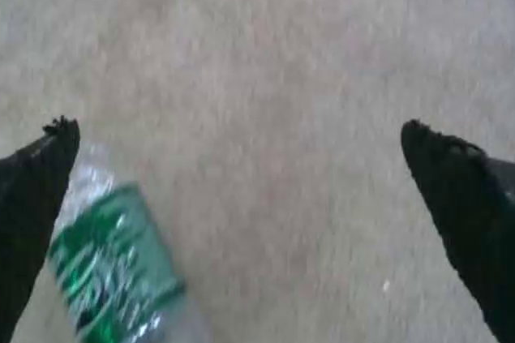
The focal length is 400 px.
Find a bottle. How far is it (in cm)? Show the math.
Pixel: (142, 334)
Endpoints: (64, 298), (171, 258)
Apparent size = √((171 - 64)² + (298 - 258)²) = 114 px
Physical size ≈ 5.6 cm
Distance from the camera = focal length × physical size / apparent size = 400 × 5.6 / 114 = 19.6 cm
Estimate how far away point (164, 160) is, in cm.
29.1
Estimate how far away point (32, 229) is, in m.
0.093
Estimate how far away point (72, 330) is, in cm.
24.1
